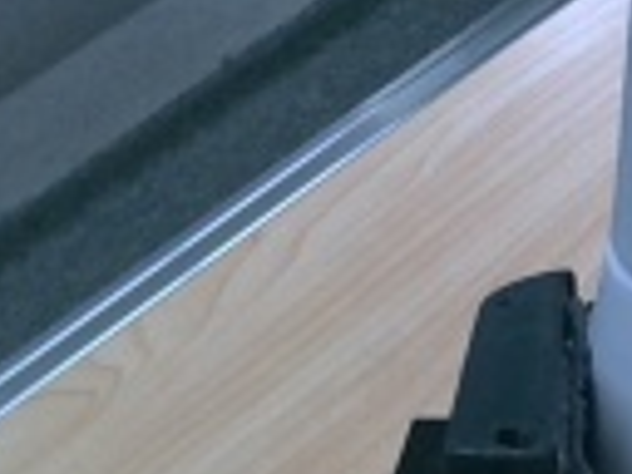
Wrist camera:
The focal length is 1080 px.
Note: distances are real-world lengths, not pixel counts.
### How far is the spot at 22,382 away from the spot at 269,283? Round it.
Best guess: 0.9 m.

### The spot at 535,446 is it farther from camera than the spot at 269,283?
No

### Who is nearer to the camera, the spot at 116,56 or the spot at 22,382?
The closer one is the spot at 22,382.

### Quick check: how far is the spot at 116,56 from the spot at 535,446? Round it.
It comes to 1.5 m.

### Depth to the spot at 343,140, please. Round it.
1.3 m or so.

### Taking depth into account, what's the distance between the spot at 343,140 and the spot at 269,7? Round it.
About 0.3 m.

